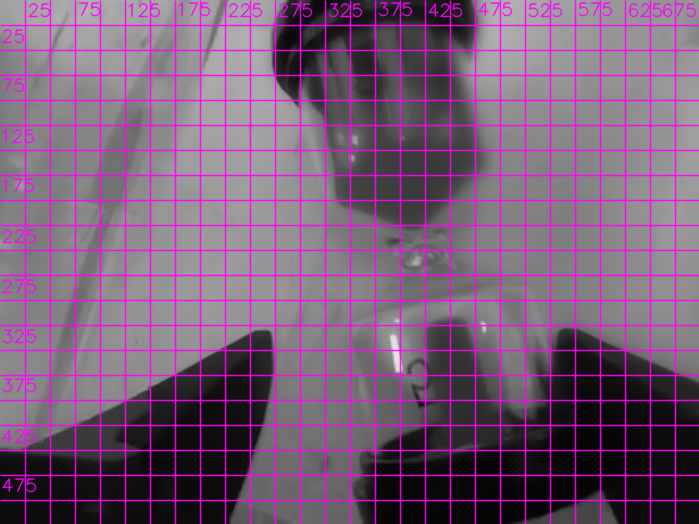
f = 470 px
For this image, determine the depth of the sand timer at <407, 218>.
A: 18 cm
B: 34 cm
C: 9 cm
C
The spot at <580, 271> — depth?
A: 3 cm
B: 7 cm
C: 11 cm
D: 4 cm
C
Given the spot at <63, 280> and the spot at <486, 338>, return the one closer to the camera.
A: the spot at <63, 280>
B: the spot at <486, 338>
B
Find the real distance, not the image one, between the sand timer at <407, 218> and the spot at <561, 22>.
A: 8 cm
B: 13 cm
A
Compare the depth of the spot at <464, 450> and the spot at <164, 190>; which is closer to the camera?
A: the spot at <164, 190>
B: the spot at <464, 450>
B
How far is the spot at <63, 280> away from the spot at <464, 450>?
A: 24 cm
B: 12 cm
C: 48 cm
B
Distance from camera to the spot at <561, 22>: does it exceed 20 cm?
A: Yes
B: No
B
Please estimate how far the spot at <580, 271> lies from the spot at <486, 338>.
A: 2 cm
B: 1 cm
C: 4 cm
C
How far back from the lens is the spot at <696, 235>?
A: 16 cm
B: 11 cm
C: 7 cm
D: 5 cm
B
